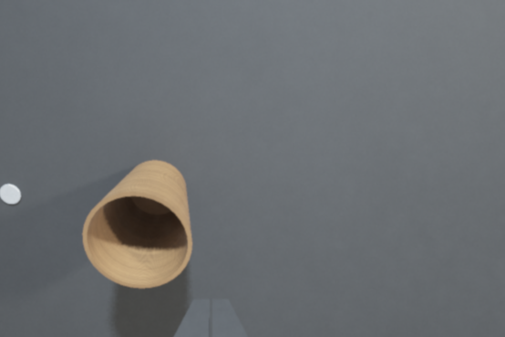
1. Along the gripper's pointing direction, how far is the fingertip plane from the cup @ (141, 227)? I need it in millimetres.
201mm.
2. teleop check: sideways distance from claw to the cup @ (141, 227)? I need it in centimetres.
Left by 6.1cm.
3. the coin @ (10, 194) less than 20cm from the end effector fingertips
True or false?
False.
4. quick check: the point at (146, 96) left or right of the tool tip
Left.
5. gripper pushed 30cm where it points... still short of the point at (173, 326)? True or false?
False.
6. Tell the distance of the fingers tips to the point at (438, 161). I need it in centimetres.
29.9cm.
